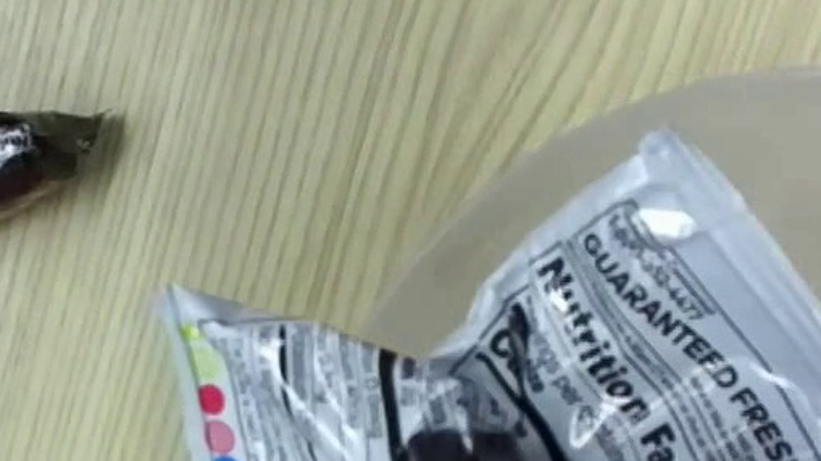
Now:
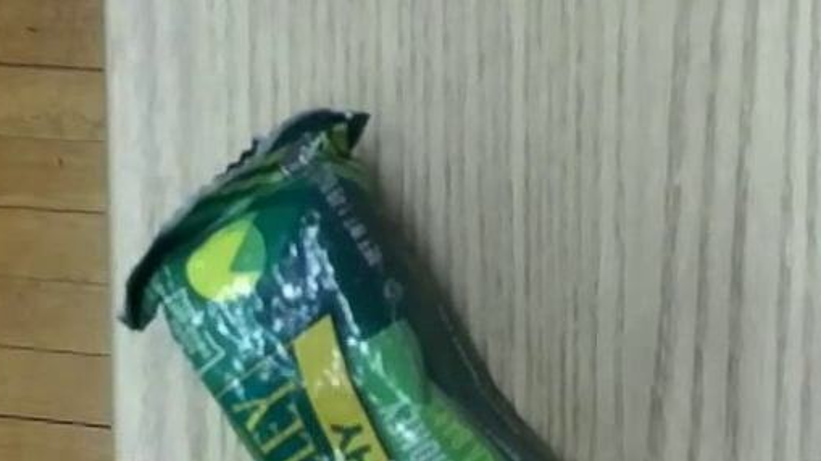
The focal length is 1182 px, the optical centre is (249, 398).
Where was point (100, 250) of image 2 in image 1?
out of view
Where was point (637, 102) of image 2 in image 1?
out of view
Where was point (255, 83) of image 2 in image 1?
out of view
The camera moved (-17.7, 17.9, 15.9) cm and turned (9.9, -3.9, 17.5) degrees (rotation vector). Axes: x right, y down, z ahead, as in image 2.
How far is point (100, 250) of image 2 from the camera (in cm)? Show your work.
Match in image 1: out of view, so can't triangulate
Depth by eye ≈ 89.9 cm
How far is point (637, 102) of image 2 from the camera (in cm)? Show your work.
Match in image 1: out of view, so can't triangulate
Depth by eye ≈ 21.0 cm
